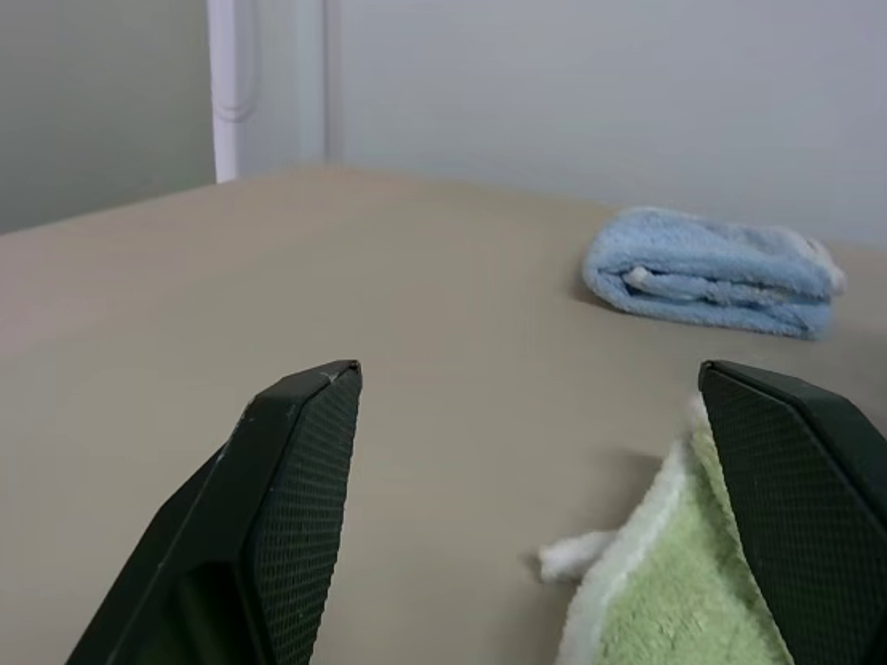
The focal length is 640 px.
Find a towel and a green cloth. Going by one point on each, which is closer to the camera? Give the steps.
Towel: at (665, 264), depth ~ 43.1 cm
Green cloth: at (691, 640), depth ~ 16.0 cm
Compare the depths: 16.0 < 43.1
Closer: green cloth
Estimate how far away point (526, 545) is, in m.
0.219
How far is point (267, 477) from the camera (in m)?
0.066
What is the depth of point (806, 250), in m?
0.436
